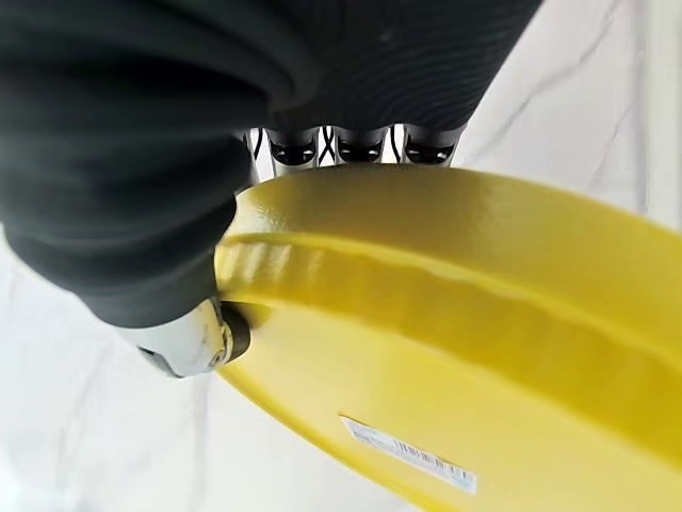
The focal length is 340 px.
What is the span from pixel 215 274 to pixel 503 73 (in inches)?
22.29

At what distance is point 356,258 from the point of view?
3.32 inches

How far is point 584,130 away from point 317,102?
575 millimetres

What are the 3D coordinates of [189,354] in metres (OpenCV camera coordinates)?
(-0.043, 0.026, 0.106)

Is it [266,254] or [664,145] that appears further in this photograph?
[664,145]

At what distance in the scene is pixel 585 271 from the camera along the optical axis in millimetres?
74

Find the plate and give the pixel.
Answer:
[458, 351]

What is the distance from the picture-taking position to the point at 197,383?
55.9 centimetres

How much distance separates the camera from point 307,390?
195 millimetres

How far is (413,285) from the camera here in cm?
8.2

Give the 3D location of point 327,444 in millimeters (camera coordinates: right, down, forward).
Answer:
(3, 144, 285)

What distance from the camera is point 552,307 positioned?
0.237ft

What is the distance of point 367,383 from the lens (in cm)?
17.9

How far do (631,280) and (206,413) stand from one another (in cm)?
60.7

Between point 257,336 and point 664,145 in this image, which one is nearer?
point 257,336

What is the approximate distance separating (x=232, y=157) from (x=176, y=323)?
5.1 centimetres

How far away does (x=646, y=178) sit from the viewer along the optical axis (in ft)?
1.565
